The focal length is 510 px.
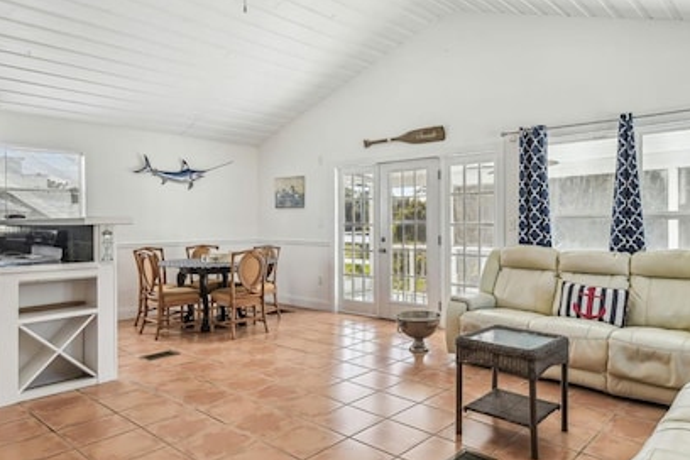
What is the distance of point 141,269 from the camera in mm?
5712

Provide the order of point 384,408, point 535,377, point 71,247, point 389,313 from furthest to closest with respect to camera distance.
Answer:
point 389,313, point 71,247, point 384,408, point 535,377

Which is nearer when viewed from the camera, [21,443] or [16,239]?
[21,443]

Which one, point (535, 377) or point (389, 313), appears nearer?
point (535, 377)

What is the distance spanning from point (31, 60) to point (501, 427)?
5053mm

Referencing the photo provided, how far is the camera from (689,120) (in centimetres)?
407

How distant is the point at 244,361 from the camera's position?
4.50 metres

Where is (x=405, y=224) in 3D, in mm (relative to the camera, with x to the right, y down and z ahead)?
(740, -66, 6144)

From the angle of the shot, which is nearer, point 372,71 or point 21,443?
point 21,443

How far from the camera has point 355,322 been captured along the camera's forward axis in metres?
6.19

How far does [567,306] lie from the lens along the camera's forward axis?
4040 millimetres

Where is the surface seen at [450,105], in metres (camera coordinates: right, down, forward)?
(1.18, -1.38, 5.62)

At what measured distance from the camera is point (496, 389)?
321cm

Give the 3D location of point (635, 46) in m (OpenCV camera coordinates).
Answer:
(2.53, -1.60, 4.33)

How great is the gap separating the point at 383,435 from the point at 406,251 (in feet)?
11.2

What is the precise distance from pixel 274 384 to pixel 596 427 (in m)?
2.22

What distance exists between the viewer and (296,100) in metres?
6.89

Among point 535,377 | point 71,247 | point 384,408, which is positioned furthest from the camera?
point 71,247

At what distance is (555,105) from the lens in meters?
4.81

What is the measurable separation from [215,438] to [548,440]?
6.19 feet

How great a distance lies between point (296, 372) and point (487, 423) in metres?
1.68

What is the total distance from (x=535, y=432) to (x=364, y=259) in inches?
167

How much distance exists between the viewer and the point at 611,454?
2.59 metres
